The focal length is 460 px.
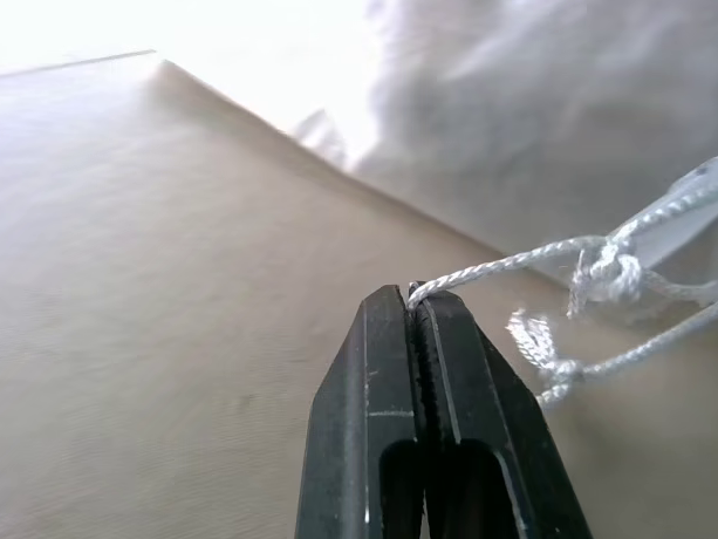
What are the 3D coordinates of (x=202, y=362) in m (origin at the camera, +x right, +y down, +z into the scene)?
(-0.039, 0.023, 0.115)

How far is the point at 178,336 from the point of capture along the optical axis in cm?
11.9

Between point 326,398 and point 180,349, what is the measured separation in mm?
63

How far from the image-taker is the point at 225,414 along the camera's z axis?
10.6cm

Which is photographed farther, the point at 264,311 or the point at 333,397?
the point at 264,311

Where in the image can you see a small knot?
(608, 273)

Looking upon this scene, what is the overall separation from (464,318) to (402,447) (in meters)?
0.027

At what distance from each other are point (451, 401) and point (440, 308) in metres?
0.021

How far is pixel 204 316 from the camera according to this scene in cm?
12.5

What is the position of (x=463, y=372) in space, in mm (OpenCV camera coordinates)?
(15, 15, 66)

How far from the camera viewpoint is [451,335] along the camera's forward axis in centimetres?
7.3

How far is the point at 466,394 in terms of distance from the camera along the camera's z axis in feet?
0.207

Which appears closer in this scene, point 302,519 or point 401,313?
point 302,519

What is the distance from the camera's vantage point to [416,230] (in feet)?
0.512

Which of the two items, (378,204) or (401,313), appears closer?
(401,313)

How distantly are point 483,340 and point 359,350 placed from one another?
0.065 ft

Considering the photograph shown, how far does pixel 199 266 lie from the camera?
0.138 meters

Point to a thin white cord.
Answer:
[503,263]

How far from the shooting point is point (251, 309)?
12.9cm
